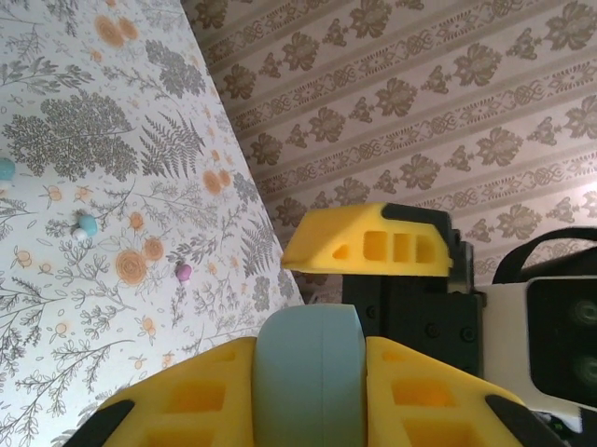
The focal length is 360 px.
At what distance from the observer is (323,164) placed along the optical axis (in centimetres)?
71.6

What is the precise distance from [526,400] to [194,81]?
0.622m

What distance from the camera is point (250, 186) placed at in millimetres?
686

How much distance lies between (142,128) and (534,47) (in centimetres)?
59.8

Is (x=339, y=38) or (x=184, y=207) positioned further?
(x=339, y=38)

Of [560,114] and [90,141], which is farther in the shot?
[560,114]

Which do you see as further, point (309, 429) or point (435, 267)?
point (435, 267)

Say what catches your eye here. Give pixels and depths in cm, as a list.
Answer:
- pinkish blob (184, 271): 45.1 cm

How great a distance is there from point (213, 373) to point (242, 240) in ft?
1.791

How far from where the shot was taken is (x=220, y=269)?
0.537 meters

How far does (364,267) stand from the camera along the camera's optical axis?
0.395ft

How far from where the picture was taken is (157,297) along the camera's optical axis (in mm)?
417

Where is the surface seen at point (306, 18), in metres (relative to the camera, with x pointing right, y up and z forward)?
(0.008, 0.368, 0.643)

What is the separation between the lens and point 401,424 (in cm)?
5.8

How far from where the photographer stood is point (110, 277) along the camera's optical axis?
371 mm

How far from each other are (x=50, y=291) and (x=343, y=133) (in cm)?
52.9

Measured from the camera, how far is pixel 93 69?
422mm

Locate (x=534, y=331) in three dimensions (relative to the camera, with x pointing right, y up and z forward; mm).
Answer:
(89, -41, 137)
